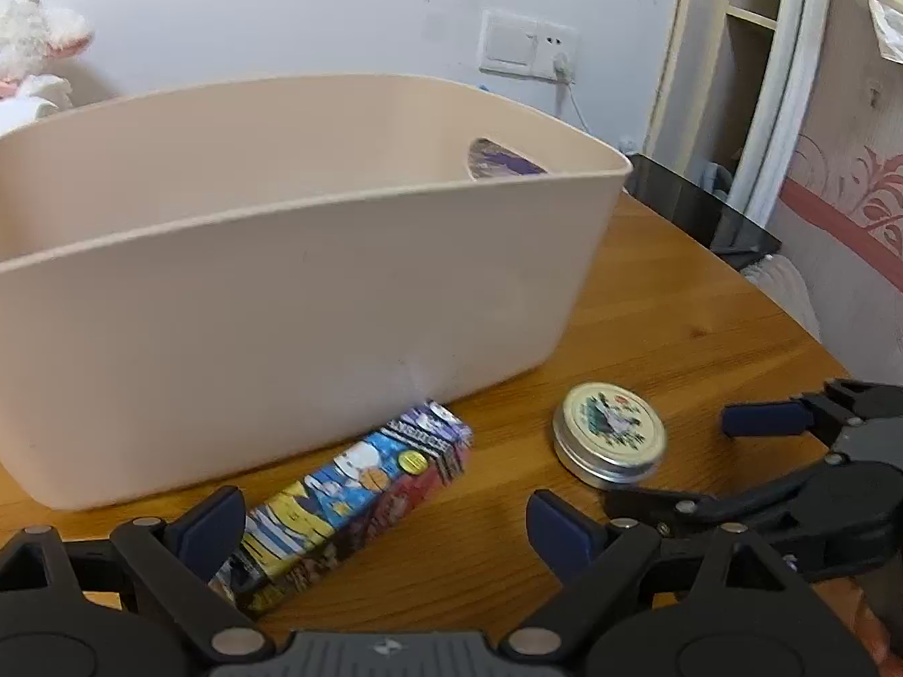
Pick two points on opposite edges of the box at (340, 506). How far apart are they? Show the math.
Physical span ≈ 3.2 cm
Edges: (316, 470), (365, 543)
Apparent span = √((365 - 316)² + (543 - 470)²) = 88 px
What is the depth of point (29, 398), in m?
0.118
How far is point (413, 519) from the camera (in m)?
0.193
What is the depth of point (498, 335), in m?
0.207
